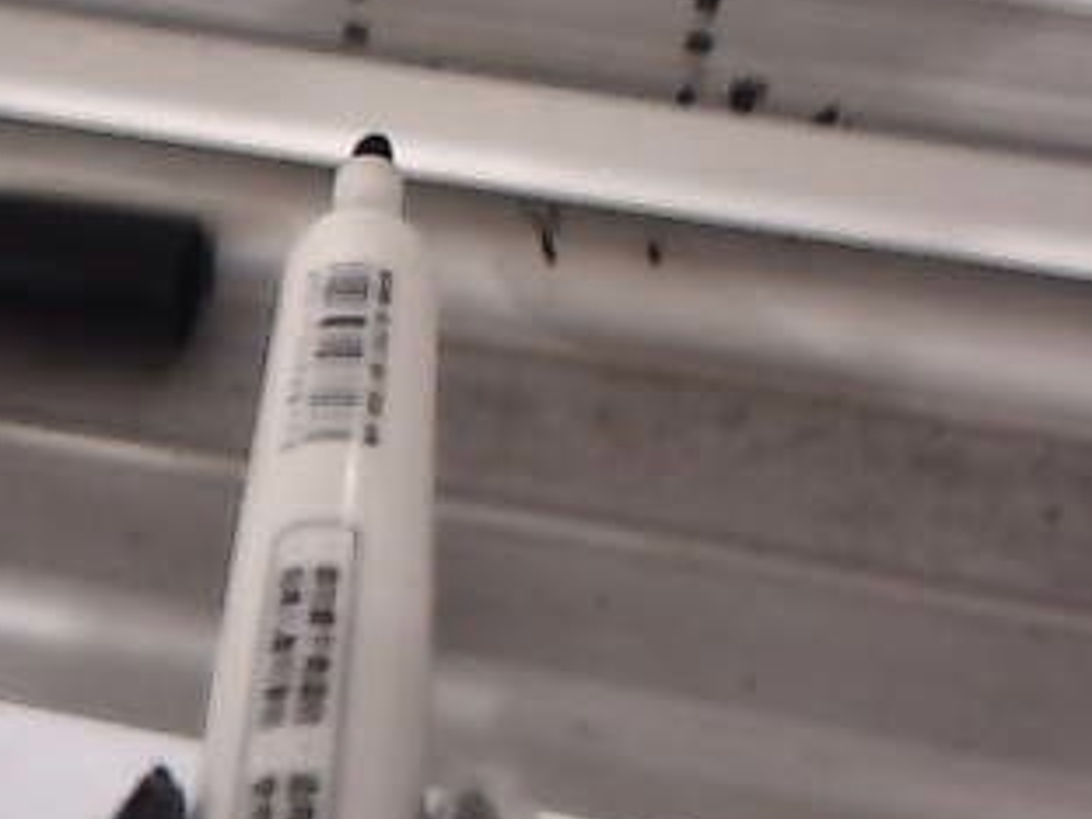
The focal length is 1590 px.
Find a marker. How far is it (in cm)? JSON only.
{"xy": [320, 614], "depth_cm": 10.8}
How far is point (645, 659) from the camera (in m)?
0.143
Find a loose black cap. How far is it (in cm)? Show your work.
Position in the image: (43, 257)
Edges: (39, 329), (56, 200)
Size in pixels = sqrt((56 - 39)^2 + (329 - 200)^2) = 130 px
Physical size ≈ 1.4 cm
Depth = focal length * physical size / size in pixels = 1590 * 1.4 / 130 = 17.1 cm
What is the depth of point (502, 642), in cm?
14.5
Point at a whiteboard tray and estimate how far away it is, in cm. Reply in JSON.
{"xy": [981, 540], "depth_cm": 15.2}
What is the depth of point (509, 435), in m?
0.163
